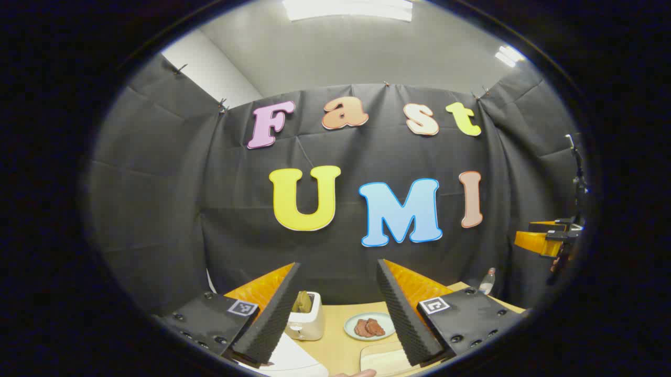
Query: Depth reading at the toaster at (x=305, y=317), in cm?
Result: 40.1
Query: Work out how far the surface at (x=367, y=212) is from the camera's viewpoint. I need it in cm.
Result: 70.1
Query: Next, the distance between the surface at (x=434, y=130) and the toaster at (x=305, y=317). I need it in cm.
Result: 106.6
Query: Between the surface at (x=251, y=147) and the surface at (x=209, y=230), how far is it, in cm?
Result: 59.3
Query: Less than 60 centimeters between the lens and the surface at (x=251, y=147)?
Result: No
